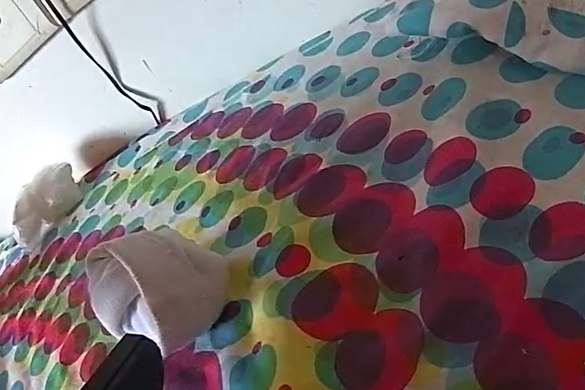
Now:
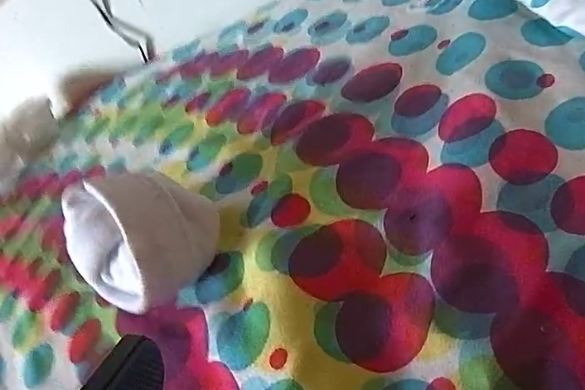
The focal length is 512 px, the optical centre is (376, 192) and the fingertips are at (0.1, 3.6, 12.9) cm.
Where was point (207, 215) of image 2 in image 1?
[217, 268]
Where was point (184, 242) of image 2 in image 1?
[196, 293]
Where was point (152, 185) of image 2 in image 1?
[166, 242]
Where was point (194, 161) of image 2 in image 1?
[205, 217]
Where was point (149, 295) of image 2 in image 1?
[167, 342]
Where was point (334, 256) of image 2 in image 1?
[332, 299]
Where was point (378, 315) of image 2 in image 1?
[372, 350]
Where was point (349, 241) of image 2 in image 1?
[345, 284]
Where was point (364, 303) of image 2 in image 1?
[359, 339]
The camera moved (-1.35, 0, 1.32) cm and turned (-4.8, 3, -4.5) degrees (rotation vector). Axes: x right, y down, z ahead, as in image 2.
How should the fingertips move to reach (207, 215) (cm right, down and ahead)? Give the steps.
In image 1: (217, 268)
Lens distortion: too large to triangulate
Depth by eye: about 18.2 cm
Right of the camera: about -6.3 cm
Down from the camera: about 0.9 cm
Offset = (right, down, depth) - fingertips = (-6.3, 0.9, 18.2) - (0.1, 3.6, 12.9) = (-6.4, -2.7, 5.3) cm
If I closed now, would that point be between the fingertips? no
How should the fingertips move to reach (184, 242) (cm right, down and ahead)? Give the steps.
In image 1: (196, 293)
Lens distortion: too large to triangulate
Depth by eye: about 17.0 cm
Right of the camera: about -6.8 cm
Down from the camera: about 1.7 cm
Offset = (right, down, depth) - fingertips = (-6.8, 1.7, 17.0) - (0.1, 3.6, 12.9) = (-6.9, -1.9, 4.1) cm
If I closed now, would that point be between the fingertips? no
